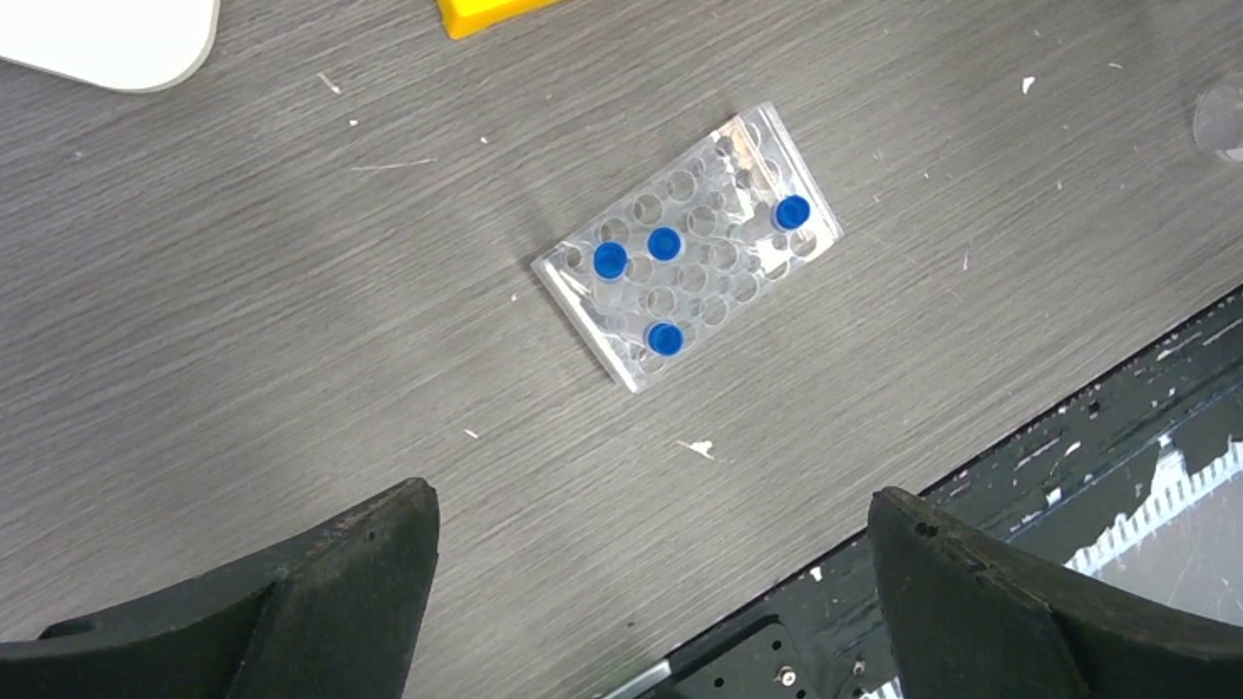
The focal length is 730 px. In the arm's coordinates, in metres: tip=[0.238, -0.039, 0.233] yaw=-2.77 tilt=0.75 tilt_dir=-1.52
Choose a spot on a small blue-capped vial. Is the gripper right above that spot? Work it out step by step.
Small blue-capped vial: at (665, 242)
Where the gripper would land: (530, 371)
Gap right in the image ≈ 0.046 m
Gap up in the image ≈ 0.059 m
Image right, in the arm's axes = (cos(yaw), sin(yaw)) = (cos(-2.77), sin(-2.77)) = (-0.932, -0.363)
Image up, in the arm's axes = (-sin(yaw), cos(yaw)) = (0.363, -0.932)
Move = gap right · image right + gap up · image up = 0.046 · (-0.932, -0.363) + 0.059 · (0.363, -0.932) = (-0.021, -0.072) m
Target = tip + move = (0.238, -0.039) + (-0.021, -0.072) = (0.217, -0.111) m
Length of the move = √((-0.021)² + (-0.072)²) = 0.075 m
Lined up (within 0.02 m)? 0.075 ≥ 0.02, so no
